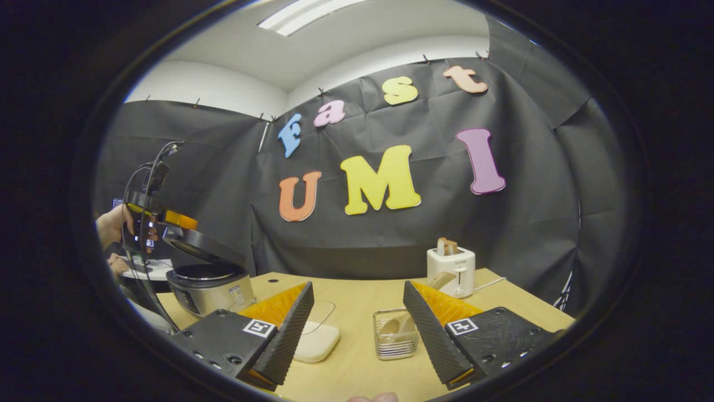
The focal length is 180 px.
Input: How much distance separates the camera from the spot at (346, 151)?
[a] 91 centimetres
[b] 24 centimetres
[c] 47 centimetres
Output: [a] 91 centimetres
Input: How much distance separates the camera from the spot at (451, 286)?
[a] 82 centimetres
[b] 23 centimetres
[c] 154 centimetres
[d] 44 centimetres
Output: [d] 44 centimetres
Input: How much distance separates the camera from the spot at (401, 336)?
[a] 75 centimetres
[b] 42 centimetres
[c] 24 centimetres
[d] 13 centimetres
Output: [c] 24 centimetres
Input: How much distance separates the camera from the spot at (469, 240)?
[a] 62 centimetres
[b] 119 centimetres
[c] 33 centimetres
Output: [a] 62 centimetres
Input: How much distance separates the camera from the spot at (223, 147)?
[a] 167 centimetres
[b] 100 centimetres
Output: [b] 100 centimetres
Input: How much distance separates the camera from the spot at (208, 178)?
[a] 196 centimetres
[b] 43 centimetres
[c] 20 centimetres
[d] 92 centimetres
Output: [d] 92 centimetres
